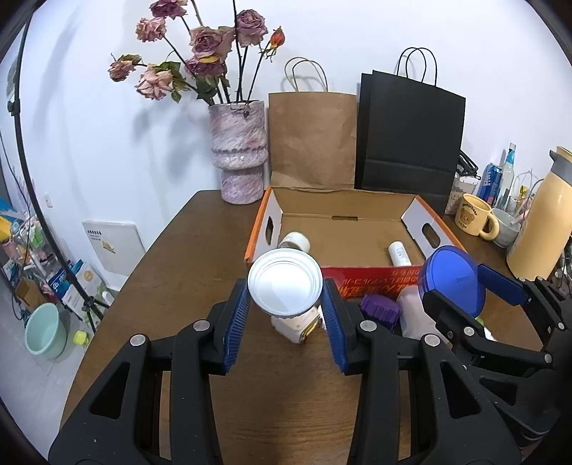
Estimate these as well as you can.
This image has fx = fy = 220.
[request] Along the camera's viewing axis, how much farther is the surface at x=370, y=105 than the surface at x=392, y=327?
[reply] 0.141 m
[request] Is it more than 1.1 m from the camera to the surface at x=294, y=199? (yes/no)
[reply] no
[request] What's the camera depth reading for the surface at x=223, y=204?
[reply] 0.515 m
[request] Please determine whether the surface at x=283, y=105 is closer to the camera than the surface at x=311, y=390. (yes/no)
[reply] no
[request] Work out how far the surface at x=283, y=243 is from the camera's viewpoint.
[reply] 0.331 m
